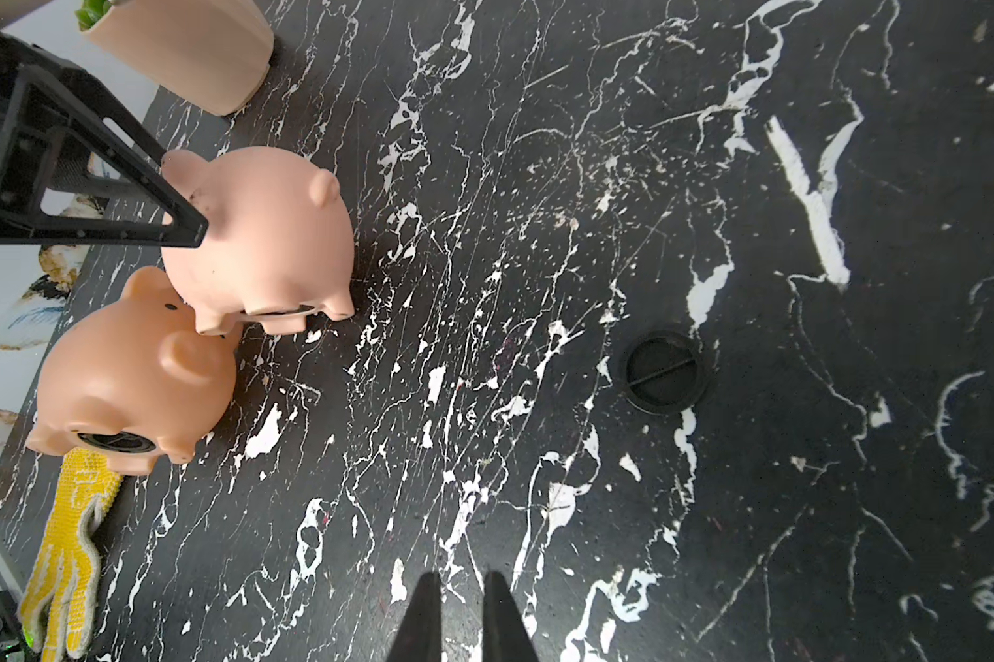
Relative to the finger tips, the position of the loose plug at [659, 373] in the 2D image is higher.
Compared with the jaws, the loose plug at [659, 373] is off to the right.
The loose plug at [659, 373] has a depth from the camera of 0.193 metres.
